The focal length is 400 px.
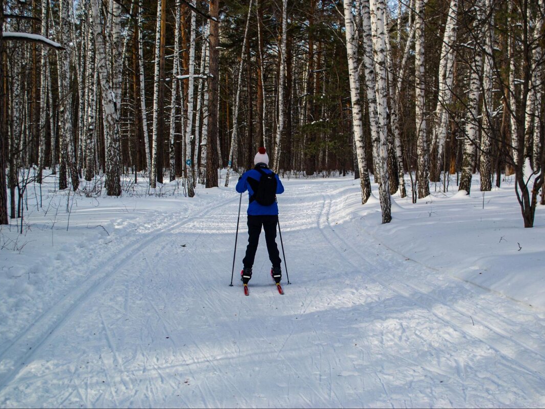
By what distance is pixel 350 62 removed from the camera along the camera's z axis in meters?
12.1

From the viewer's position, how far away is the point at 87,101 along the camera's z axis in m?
20.3

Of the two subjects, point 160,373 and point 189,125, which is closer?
point 160,373

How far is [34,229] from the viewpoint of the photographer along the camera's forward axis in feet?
26.9

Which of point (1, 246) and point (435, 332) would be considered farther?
point (1, 246)

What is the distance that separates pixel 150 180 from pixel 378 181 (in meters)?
13.9

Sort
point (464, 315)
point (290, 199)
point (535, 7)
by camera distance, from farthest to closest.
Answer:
point (290, 199)
point (535, 7)
point (464, 315)

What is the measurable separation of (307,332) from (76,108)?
146ft

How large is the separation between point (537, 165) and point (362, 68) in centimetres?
1474

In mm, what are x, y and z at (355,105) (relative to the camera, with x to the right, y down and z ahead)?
(2630, -3100, 12376)

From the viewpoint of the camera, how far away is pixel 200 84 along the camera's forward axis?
27.8 m

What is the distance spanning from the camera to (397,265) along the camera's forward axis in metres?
6.86

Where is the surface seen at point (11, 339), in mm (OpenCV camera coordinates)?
(-2618, 1357, 4033)

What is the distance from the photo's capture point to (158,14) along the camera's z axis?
21534mm

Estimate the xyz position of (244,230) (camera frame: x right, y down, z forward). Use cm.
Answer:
(-75, 70, 1069)

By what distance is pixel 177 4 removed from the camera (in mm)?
22578

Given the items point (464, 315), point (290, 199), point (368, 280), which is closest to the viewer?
point (464, 315)

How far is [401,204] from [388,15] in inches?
476

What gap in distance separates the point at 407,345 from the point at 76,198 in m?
13.5

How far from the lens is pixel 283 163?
38.2 metres

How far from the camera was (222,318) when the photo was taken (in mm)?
4661

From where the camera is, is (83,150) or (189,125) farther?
(83,150)

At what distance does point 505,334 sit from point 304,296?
2403mm
